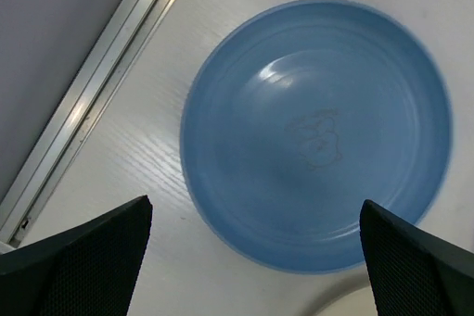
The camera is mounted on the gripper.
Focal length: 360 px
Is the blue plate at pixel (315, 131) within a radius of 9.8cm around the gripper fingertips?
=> No
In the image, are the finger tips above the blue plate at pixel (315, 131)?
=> No
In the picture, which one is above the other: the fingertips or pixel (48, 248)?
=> The fingertips
